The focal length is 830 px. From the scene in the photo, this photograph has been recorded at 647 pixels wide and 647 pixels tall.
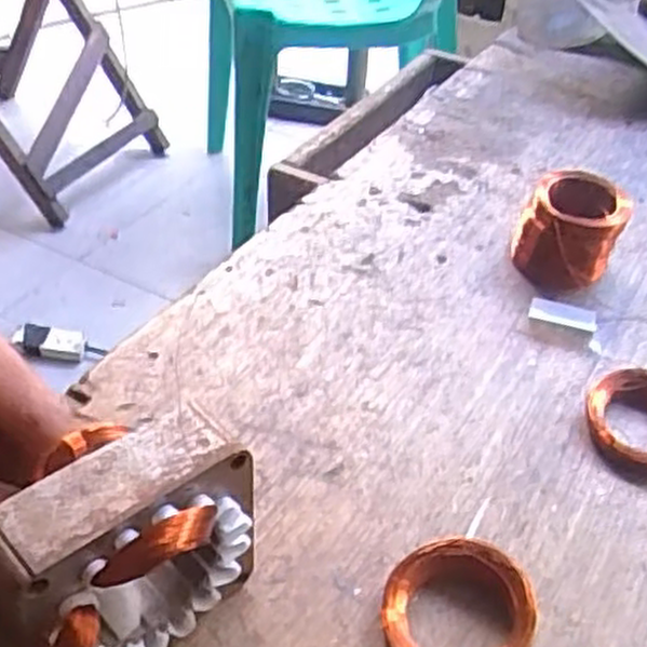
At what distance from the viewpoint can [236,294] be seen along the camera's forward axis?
41.4 centimetres

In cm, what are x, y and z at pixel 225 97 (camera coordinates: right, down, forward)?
(-20.1, -46.5, 178.1)

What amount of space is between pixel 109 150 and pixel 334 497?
152.4cm

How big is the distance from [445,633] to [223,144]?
167.8 cm

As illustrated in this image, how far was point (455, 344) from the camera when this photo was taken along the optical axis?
1.279 ft

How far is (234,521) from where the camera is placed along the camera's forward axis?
0.826 feet

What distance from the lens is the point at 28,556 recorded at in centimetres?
21.1

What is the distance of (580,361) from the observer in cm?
38.7

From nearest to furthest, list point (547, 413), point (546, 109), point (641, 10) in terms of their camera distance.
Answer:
point (547, 413)
point (546, 109)
point (641, 10)

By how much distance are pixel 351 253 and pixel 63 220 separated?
1310 mm

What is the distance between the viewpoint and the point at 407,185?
50.0 cm

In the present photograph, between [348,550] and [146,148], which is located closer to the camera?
[348,550]

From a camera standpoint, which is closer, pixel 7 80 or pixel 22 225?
pixel 22 225

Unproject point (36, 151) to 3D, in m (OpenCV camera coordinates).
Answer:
(-0.523, -0.312, 1.589)

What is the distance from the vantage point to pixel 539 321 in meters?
0.41

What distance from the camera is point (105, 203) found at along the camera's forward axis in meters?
1.68

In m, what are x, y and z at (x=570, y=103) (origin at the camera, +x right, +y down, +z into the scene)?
(0.176, -0.156, 0.596)

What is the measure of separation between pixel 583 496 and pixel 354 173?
0.26 m

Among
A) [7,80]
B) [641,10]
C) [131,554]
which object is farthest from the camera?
[7,80]

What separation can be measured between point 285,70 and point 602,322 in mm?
1750

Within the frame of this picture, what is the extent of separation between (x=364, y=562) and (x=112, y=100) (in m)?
1.61

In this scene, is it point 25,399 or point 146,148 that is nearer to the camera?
point 25,399

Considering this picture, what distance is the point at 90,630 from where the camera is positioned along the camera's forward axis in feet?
0.74
